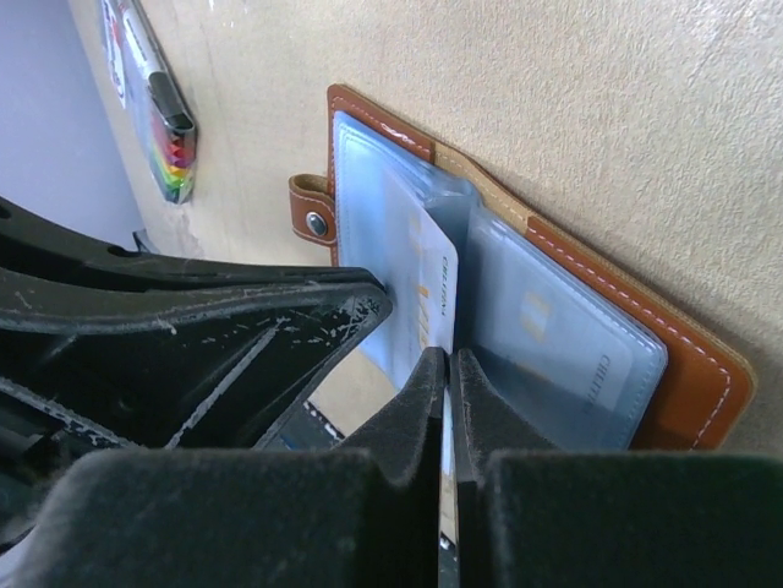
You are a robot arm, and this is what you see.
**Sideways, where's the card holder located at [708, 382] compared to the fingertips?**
Right 4.9 cm.

